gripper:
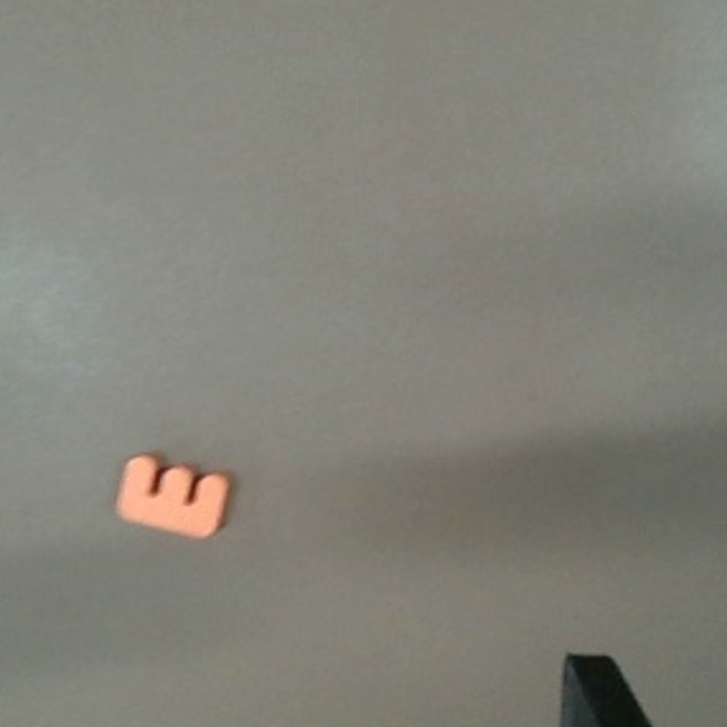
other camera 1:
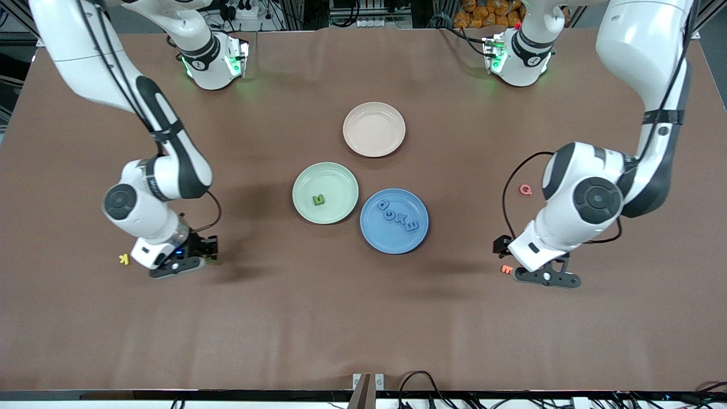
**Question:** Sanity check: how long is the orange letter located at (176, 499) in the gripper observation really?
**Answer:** 34 millimeters.

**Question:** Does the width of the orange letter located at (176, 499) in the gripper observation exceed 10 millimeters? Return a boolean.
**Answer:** True

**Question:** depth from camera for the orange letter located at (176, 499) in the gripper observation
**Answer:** 308 millimeters.

